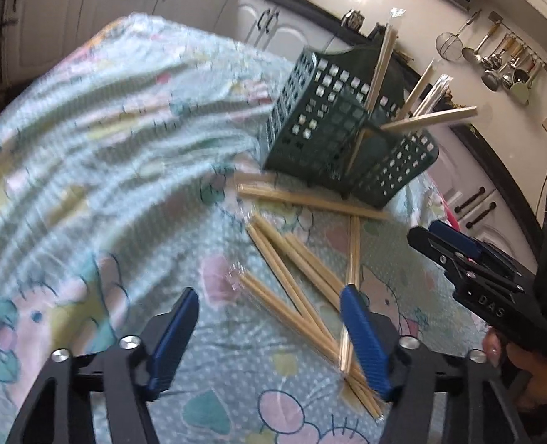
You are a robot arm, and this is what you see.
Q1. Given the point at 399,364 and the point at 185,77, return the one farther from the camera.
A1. The point at 185,77.

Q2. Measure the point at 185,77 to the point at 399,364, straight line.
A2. 15.0 in.

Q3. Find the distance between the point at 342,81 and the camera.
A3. 9.7 in.

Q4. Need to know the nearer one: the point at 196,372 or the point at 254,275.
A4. The point at 196,372.

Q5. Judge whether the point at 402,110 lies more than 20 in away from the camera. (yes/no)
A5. No.

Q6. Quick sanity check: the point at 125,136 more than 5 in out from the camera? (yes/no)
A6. Yes.

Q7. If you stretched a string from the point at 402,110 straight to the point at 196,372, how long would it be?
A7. 13.2 in.

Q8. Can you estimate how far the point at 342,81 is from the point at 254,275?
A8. 8.9 in.

